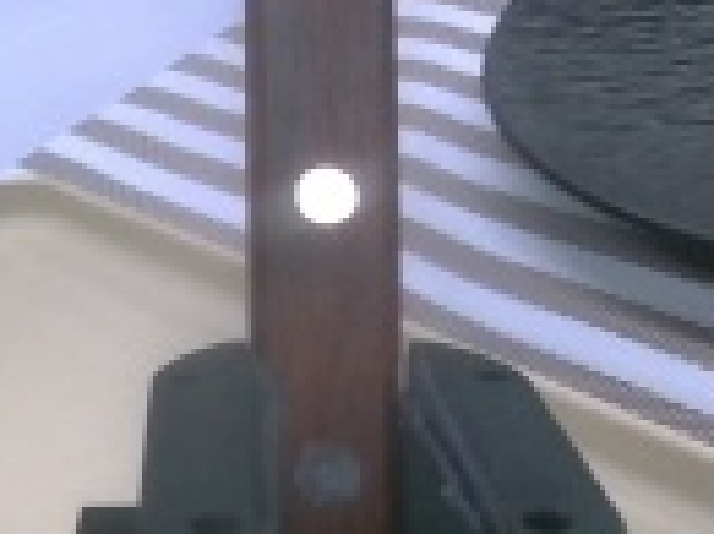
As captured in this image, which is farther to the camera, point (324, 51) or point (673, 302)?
point (673, 302)

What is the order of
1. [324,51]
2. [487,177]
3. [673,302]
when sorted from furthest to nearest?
[487,177] → [673,302] → [324,51]

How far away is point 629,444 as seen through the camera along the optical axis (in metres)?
0.22

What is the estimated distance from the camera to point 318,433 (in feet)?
0.29

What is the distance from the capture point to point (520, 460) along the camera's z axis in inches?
3.30

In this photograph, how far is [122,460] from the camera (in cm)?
25.2

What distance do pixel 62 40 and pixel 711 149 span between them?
0.905 ft

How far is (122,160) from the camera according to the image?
373mm

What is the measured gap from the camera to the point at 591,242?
11.17 inches

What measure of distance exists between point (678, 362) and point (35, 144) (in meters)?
0.24

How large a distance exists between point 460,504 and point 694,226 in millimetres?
180

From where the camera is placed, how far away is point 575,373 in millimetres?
249

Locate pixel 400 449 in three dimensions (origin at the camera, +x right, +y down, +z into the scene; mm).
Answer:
(3, 14, 89)

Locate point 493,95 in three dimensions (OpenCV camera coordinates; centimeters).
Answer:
(3.3, -4.2, 30.5)

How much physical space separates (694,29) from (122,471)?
19.7cm

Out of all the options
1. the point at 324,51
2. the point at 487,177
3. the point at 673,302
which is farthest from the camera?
the point at 487,177

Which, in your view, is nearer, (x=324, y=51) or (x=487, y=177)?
(x=324, y=51)

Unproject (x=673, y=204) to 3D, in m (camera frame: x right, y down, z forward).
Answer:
(0.066, -0.013, 0.262)

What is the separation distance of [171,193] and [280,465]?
269 mm

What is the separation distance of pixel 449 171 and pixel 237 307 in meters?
0.07

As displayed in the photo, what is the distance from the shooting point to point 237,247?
317mm

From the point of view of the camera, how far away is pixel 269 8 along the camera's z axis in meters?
0.10
